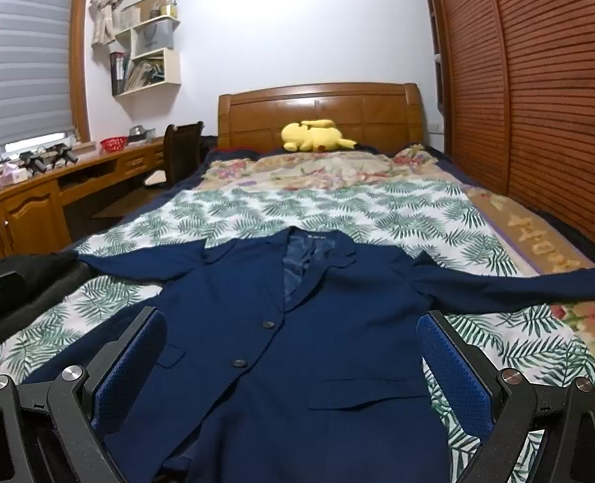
What distance is pixel <470, 269> from the camera at, in metres? Format: JSON
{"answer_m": 0.544}
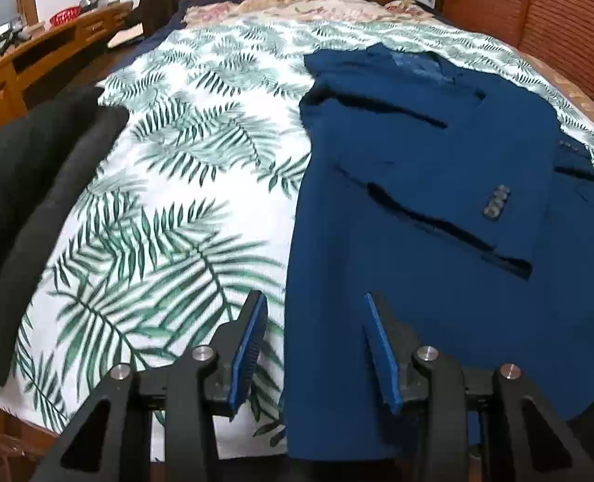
What distance is pixel <481, 47> from the camera at, in metres? Format: JSON
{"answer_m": 0.606}
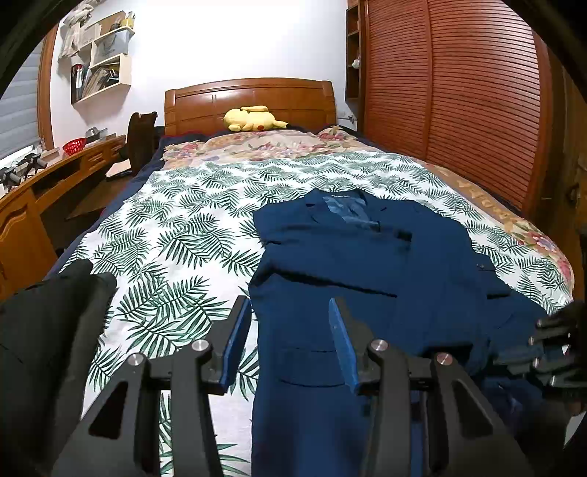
What distance is pixel <155, 102> from the camera at, in metres? Format: JSON
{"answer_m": 1.364}
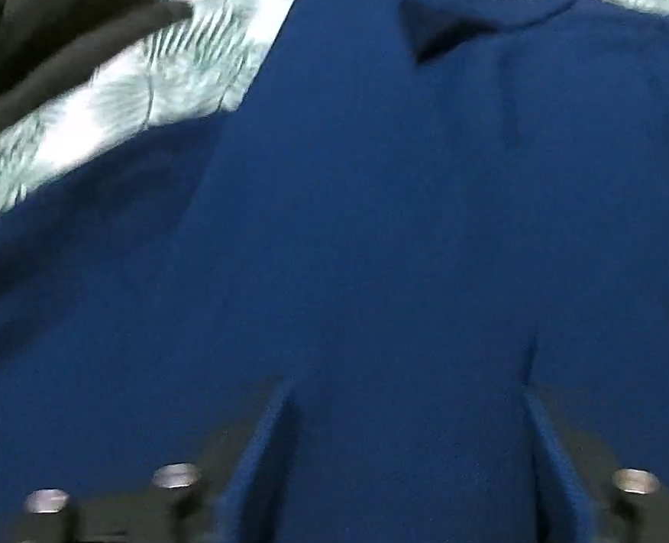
What distance is pixel <289, 199> from the camera at, in metres? Format: JSON
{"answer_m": 0.168}
